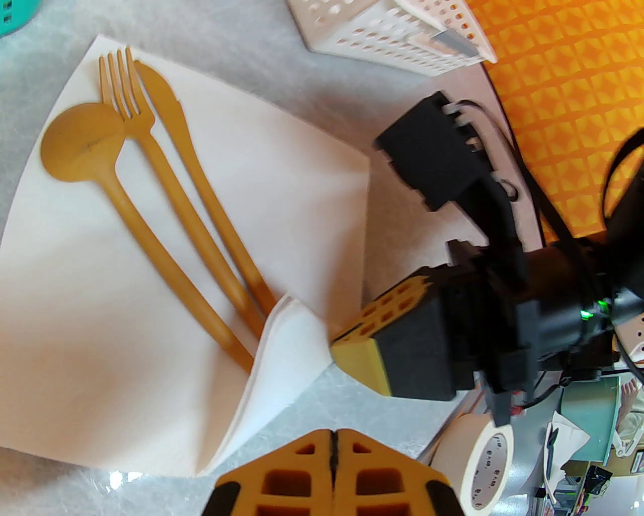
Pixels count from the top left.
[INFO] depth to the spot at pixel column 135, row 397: 12 cm.
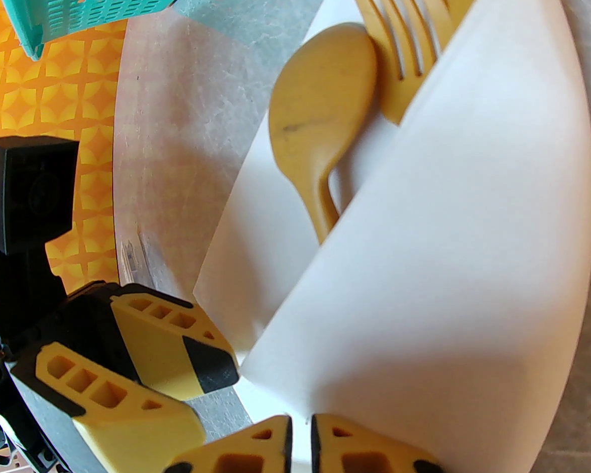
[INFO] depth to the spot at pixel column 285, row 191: 11 cm.
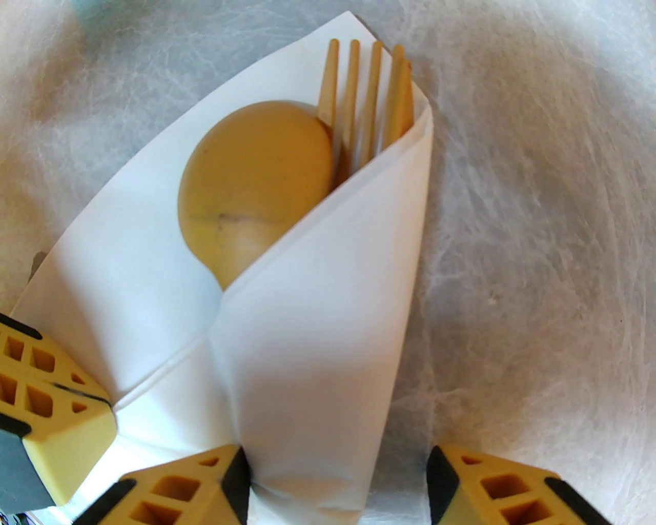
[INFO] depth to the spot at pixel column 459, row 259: 8 cm.
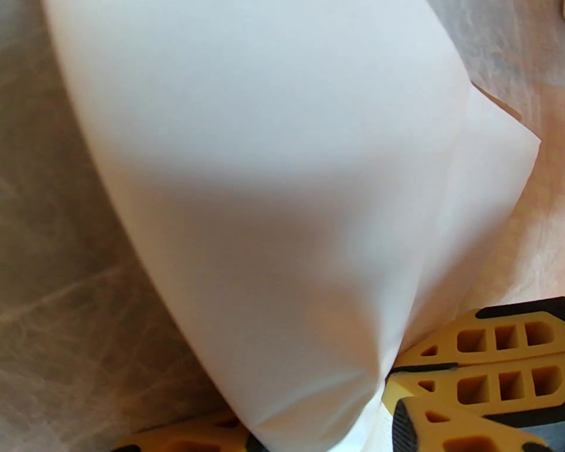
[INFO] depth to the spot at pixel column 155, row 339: 7 cm.
